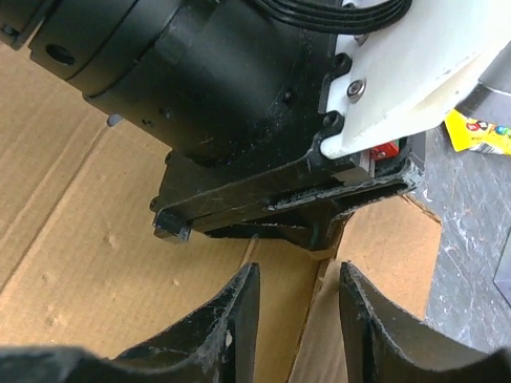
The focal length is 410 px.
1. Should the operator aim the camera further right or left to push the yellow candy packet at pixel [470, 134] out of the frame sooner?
left
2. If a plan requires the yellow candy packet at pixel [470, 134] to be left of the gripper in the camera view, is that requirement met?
no
